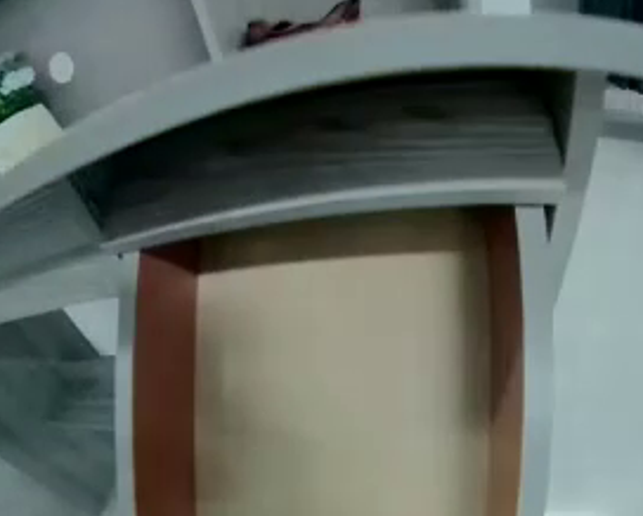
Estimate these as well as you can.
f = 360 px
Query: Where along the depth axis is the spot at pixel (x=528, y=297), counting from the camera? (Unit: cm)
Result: 11.6 cm
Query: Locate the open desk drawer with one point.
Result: (x=327, y=360)
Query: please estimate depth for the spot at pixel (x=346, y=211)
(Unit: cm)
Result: 13.2 cm
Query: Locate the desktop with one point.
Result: (x=280, y=69)
